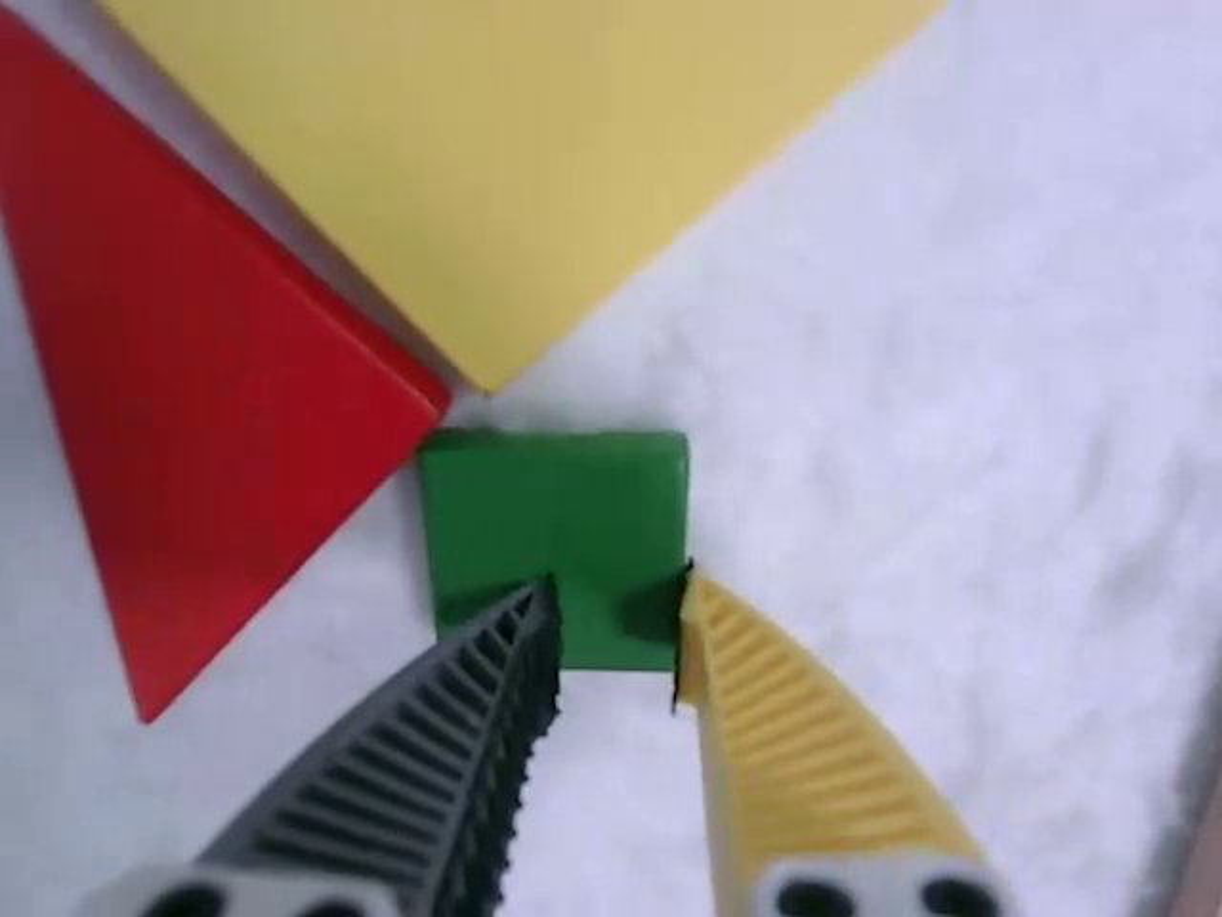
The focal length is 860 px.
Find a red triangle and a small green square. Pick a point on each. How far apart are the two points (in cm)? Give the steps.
Red triangle: pixel (191, 421), depth: about 11.4 cm
Small green square: pixel (554, 516), depth: about 11.9 cm
Gap in the image plane: about 4.9 cm
Depth gap = 11.9 - 11.4 = 0.5 cm
Total distance = sqrt(gap in the image plane^2 + depth gap^2) = sqrt(4.9^2 + 0.5^2) = 4.9 cm
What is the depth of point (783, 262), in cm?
10.8
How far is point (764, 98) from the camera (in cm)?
9.2
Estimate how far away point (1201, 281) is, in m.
0.11
